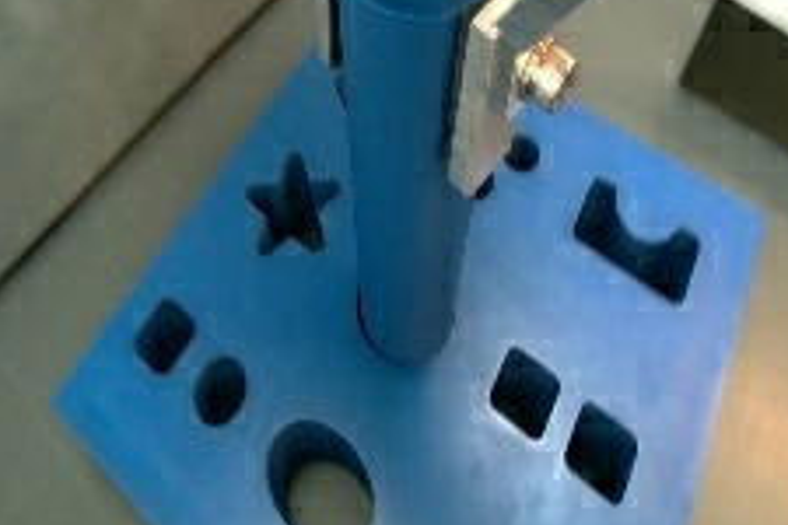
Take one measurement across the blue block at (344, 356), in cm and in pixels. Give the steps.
True size ≈ 24.2 cm
Opposite edges: (126, 300), (706, 449)
Apparent size = sqrt((706 - 126)^2 + (449 - 300)^2) = 599 px
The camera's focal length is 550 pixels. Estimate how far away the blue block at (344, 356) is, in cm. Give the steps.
Distance = focal length * true size / apparent size = 550 * 24.2 / 599 = 22.2 cm
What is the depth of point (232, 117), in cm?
35.5
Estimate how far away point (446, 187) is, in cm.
15.0
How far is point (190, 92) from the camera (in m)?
0.367
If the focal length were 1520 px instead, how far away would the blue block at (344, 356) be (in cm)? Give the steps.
Distance = focal length * true size / apparent size = 1520 * 24.2 / 599 = 61.4 cm
